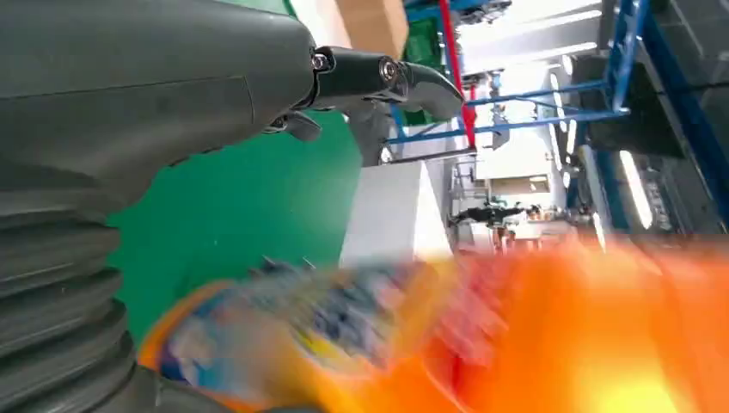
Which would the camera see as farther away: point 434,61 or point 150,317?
Point 434,61
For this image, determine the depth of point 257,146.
631 mm
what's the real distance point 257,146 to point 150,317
320 mm
